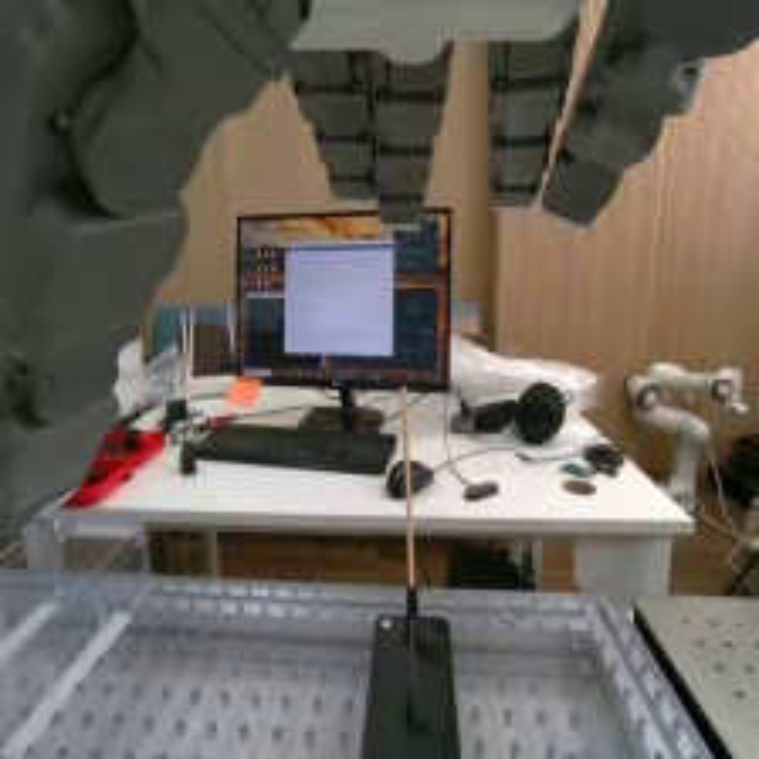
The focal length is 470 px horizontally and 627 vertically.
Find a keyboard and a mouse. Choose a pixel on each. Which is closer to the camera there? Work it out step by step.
Keyboard: at (245, 445), depth ~ 98.0 cm
Mouse: at (421, 476), depth ~ 83.2 cm
Comparison: 83.2 < 98.0
Closer: mouse
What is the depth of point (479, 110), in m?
2.536
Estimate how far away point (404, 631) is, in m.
0.413
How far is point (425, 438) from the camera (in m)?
1.060
